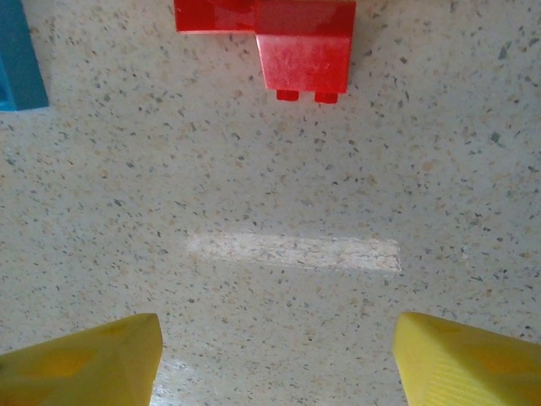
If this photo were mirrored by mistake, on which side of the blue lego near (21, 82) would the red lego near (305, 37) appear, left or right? left
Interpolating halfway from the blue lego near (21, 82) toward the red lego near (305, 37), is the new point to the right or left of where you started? right
